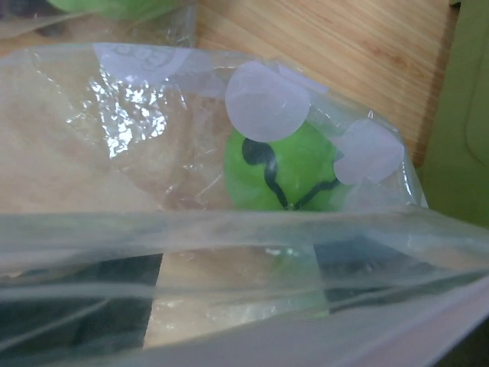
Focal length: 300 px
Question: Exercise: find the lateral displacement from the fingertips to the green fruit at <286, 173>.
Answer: It comes to 2.9 cm to the right.

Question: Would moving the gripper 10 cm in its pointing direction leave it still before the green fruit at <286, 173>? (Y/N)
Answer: N

